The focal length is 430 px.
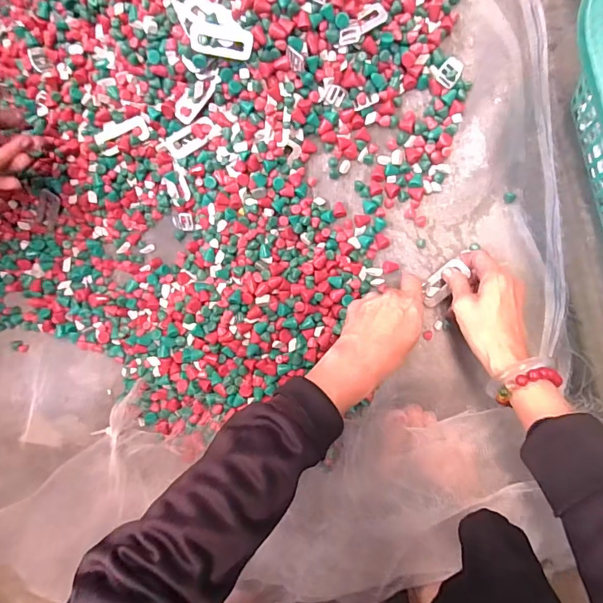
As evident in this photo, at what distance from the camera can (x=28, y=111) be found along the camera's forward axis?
51.1 centimetres

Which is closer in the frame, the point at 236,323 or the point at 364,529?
the point at 364,529

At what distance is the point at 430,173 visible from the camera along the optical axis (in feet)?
1.473

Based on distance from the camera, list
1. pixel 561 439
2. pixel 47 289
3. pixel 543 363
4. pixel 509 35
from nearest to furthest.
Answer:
pixel 561 439 < pixel 543 363 < pixel 509 35 < pixel 47 289

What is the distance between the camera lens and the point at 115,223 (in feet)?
1.734

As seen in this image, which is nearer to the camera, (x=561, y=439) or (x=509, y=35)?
(x=561, y=439)

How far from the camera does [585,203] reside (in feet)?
1.395

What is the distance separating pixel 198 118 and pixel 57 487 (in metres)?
0.462

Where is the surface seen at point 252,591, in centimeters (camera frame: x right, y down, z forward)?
(-4.8, 29.2, 44.8)

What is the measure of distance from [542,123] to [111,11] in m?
0.466

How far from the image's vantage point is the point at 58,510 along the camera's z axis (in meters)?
0.535

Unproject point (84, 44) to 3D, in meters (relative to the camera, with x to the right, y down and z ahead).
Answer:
(-0.239, -0.285, 0.472)

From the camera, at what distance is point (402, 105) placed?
1.481 ft

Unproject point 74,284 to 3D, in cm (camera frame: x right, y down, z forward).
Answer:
(-27.8, -2.2, 53.9)

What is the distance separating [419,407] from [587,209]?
0.272 m

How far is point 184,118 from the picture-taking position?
1.539ft

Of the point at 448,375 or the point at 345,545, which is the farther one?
the point at 448,375

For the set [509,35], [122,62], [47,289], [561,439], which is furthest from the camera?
[47,289]

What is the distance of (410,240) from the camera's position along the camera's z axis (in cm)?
46.5

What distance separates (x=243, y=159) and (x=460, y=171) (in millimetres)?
236

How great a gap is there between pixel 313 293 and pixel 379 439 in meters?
0.173

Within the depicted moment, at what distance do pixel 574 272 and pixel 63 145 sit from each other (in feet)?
1.938

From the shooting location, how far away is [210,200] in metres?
0.496
